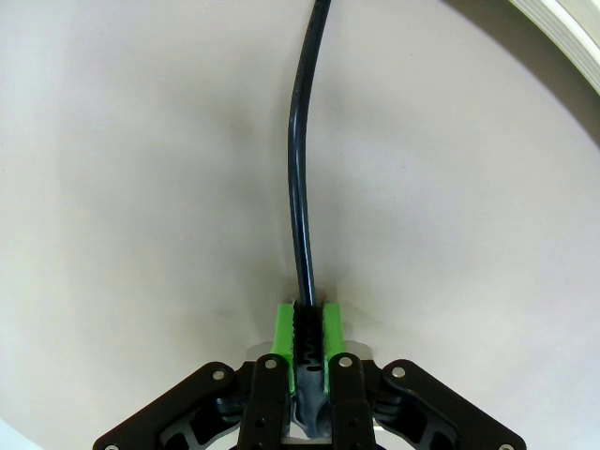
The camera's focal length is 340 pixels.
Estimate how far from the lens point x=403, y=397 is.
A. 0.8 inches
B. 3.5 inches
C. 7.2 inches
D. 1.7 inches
B.

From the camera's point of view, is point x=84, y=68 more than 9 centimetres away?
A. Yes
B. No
A.

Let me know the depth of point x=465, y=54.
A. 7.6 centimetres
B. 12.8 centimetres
B.

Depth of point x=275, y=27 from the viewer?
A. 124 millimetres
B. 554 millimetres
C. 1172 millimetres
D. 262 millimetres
A.

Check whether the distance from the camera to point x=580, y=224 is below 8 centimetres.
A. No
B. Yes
A.

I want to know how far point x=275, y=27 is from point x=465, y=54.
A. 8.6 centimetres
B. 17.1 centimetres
A.

